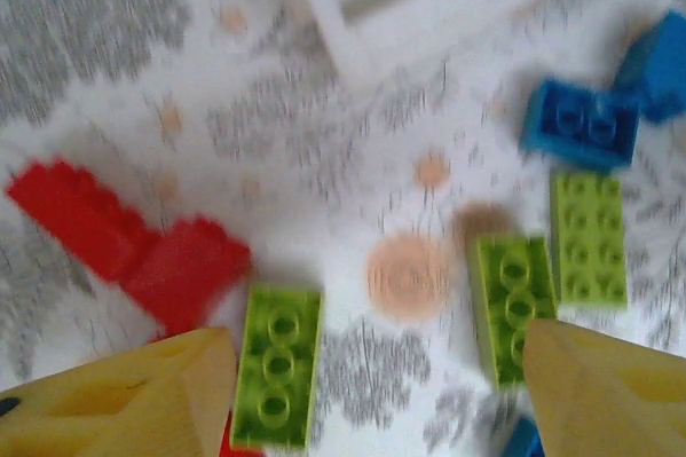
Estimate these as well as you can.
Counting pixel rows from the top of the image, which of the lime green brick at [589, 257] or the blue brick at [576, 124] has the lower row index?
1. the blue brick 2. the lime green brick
1.

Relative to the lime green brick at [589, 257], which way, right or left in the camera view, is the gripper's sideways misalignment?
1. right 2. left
2.

